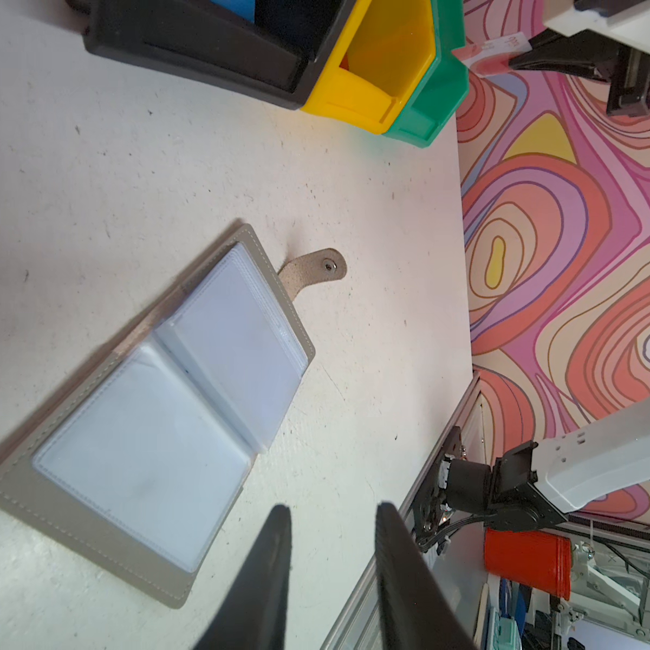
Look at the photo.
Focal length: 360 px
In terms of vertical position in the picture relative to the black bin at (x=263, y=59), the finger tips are further down.
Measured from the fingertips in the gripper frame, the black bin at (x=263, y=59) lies 3.2 centimetres to the left, 11.5 centimetres up and 15.3 centimetres forward.
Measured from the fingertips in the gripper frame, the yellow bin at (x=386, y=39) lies 4.6 centimetres to the right, 14.5 centimetres up and 28.8 centimetres forward.
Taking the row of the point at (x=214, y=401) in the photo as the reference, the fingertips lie below it.
